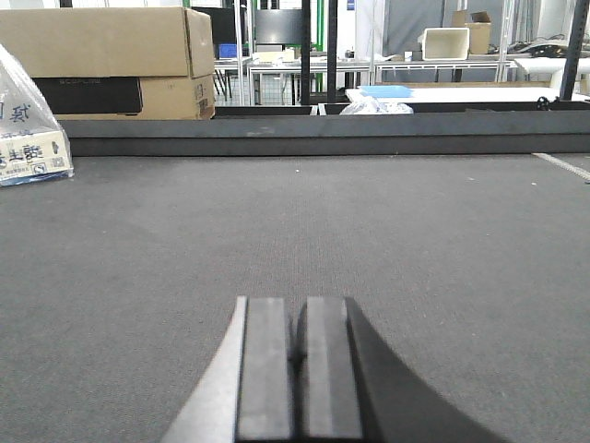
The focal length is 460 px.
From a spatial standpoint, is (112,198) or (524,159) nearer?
(112,198)

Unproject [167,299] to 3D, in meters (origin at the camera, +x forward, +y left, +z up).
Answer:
(0.428, 0.118, -0.087)

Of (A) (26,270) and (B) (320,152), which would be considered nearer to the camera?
(A) (26,270)

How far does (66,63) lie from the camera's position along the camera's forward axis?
88.4 cm

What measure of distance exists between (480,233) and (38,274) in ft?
1.644

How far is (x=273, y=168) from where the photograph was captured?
0.836 metres

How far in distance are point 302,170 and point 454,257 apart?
38.3 cm

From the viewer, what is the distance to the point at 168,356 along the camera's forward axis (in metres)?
0.351

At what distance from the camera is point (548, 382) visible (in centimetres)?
32.0

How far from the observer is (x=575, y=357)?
344mm

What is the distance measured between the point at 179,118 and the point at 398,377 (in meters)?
0.914

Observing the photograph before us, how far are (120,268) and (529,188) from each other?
59.7 cm

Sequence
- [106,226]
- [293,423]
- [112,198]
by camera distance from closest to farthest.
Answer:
1. [293,423]
2. [106,226]
3. [112,198]

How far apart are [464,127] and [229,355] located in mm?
879

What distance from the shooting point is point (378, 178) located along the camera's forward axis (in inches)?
30.33

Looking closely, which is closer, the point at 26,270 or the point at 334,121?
the point at 26,270

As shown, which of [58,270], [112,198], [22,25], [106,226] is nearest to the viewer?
[58,270]

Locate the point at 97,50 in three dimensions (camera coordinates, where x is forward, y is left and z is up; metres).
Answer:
(0.877, 0.375, 0.300)

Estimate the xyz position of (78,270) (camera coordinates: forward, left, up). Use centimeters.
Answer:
(48.4, 22.7, -6.8)

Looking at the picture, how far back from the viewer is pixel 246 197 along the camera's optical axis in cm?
69.1

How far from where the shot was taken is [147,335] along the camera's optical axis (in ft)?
1.238

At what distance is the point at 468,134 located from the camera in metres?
0.886

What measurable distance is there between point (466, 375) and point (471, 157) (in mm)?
633
